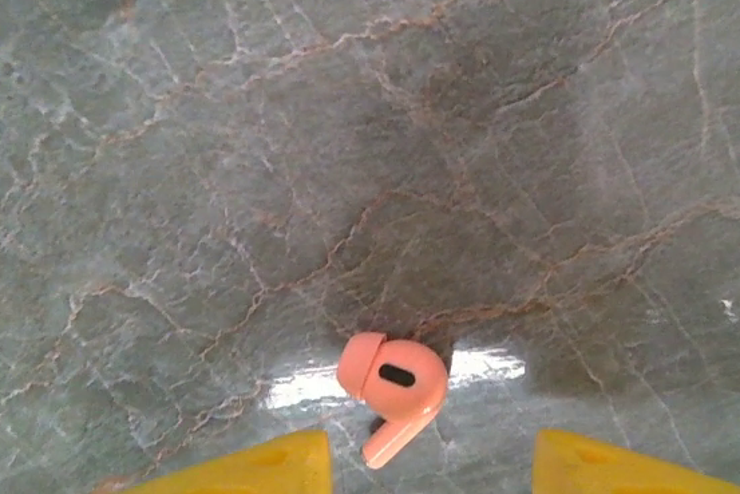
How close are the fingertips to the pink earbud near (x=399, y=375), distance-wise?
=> The fingertips are 0.015 m from the pink earbud near (x=399, y=375).
